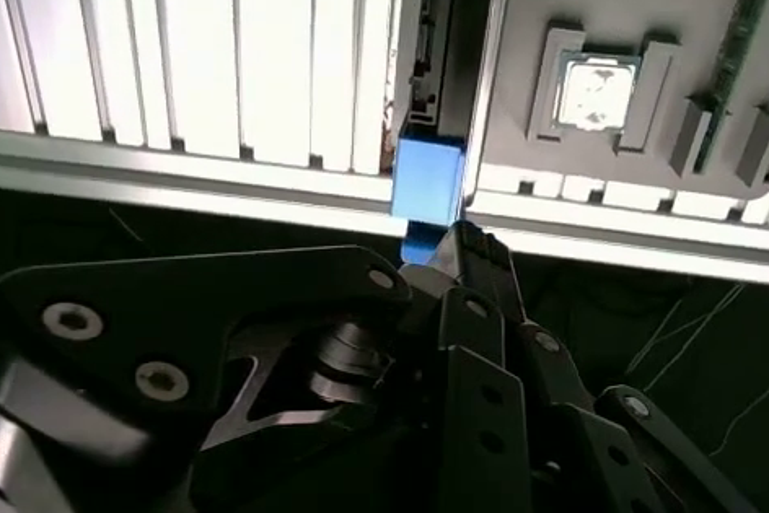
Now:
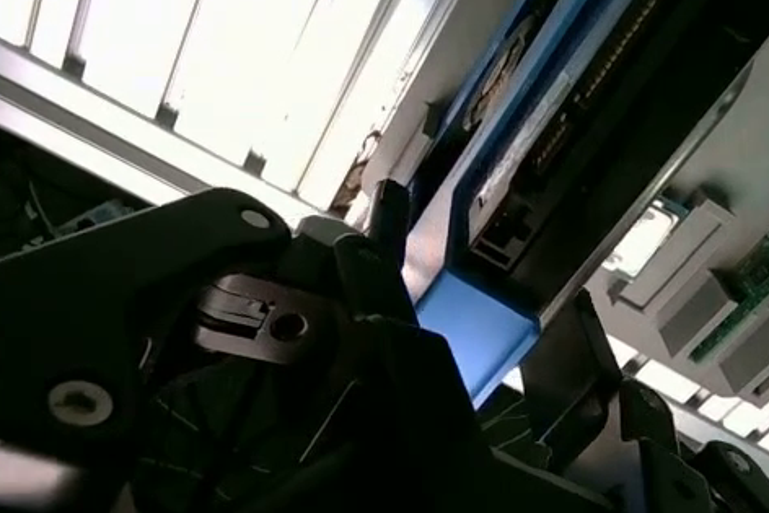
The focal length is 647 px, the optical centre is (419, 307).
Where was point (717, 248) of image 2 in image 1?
[680, 76]
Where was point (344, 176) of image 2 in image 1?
[381, 144]
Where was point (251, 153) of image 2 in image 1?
[311, 155]
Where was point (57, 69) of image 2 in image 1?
[168, 150]
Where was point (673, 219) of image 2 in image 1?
[631, 68]
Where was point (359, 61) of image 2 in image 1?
[356, 55]
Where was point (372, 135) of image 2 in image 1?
[389, 106]
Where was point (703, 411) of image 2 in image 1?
[746, 219]
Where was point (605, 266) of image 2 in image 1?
[595, 127]
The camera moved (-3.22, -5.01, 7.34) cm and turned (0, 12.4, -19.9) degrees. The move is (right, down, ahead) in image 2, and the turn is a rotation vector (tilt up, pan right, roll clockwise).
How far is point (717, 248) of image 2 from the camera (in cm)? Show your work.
In image 1: (680, 76)
Lens distortion: small
Without the rotation = (680, 76) rotated by (0, -12.4, 19.9) degrees = (588, 165)
Disparity in x = 588 - 717 = -129 px
Pixels from centre = 588 - 419 = 169 px
Depth = (focal length * move right - pixels from centre * move ahead) / disparity = (647 * (-3.22) - 169 * 7.34) / (-129) = (-2083.34 - 1240.46) / (-129) = -3323.8 / (-129) = 25.8 cm
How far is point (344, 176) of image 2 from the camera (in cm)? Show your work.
In image 1: (381, 144)
Lens distortion: small
Without the rotation = (381, 144) rotated by (0, -12.4, 19.9) degrees = (300, 112)
Disparity in y = 112 - 176 = -64 px
Pixels from centre = 112 - 307 = -195 px
Depth = (focal length * move down - pixels from centre * move ahead) / disparity = (647 * (-5.01) - (-195) * 7.34) / (-64) = (-3241.47 - (-1431.3)) / (-64) = -1810.17 / (-64) = 28.3 cm
